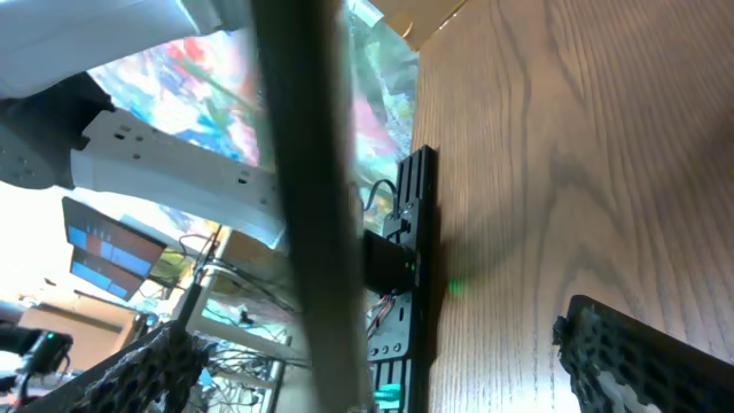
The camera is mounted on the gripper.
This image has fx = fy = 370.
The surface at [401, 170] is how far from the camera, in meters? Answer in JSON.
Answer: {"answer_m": 0.583}
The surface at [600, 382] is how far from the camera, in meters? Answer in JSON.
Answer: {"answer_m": 0.081}
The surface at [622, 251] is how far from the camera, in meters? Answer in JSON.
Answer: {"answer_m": 0.276}
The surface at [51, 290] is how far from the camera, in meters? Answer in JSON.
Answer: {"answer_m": 3.107}
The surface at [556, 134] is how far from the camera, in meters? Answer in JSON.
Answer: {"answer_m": 0.381}
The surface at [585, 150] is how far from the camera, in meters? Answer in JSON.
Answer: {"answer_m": 0.345}
